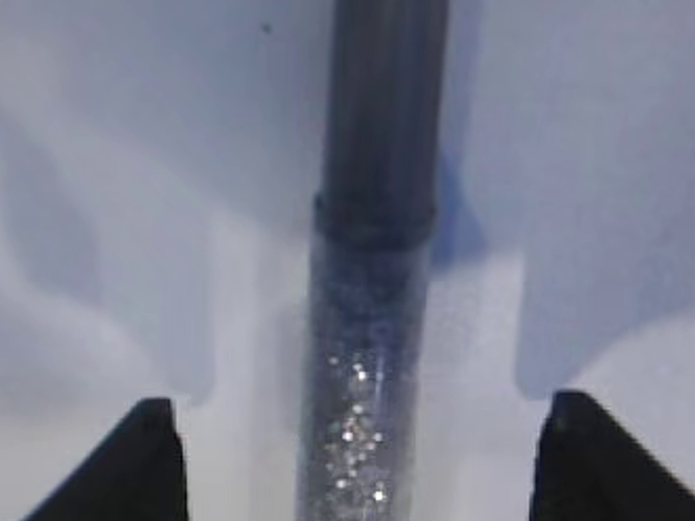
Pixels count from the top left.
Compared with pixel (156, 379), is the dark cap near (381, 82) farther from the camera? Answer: No.
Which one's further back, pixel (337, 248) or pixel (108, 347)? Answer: Pixel (108, 347).
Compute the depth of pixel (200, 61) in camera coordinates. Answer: 0.119 m.
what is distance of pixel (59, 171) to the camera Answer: 0.127 m.
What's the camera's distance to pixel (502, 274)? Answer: 0.130 m.
